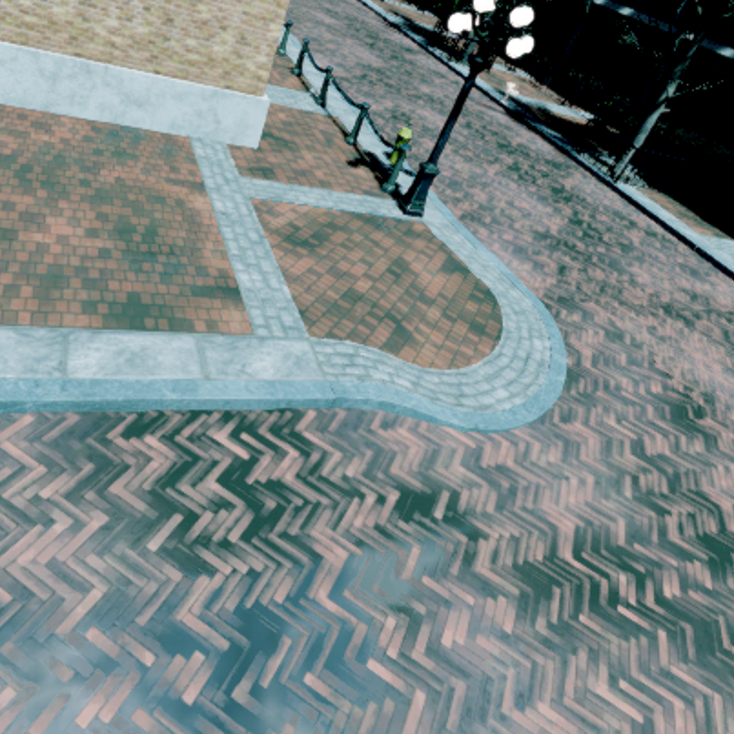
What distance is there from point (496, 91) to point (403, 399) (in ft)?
60.7

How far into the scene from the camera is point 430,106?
16.7m

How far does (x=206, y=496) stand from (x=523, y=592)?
2763 mm

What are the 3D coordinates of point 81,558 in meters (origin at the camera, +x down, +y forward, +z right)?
(1.30, 3.94, -1.97)

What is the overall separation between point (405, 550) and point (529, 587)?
1123 mm

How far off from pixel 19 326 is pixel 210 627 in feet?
10.2

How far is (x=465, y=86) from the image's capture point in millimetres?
8681

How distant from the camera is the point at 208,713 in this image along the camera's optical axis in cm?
365

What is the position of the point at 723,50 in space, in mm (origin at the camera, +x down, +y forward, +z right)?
(-10720, 20141, 11863)

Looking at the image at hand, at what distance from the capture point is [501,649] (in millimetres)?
4800

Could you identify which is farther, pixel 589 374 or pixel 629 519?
pixel 589 374

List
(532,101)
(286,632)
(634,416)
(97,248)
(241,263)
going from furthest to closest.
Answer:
(532,101) > (634,416) > (241,263) > (97,248) > (286,632)

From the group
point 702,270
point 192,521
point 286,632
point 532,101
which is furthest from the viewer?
point 532,101

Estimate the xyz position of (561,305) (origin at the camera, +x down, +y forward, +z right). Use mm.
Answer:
(-1044, 9752, 3074)

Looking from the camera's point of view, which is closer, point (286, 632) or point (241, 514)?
point (286, 632)

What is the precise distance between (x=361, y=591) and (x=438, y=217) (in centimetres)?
722

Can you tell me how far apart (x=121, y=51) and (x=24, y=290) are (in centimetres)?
479

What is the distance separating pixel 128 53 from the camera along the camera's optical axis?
8.00m

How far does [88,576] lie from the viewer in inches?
153

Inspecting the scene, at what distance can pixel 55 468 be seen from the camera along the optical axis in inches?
169

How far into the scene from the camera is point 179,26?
8004mm

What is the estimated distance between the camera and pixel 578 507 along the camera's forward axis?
633 cm
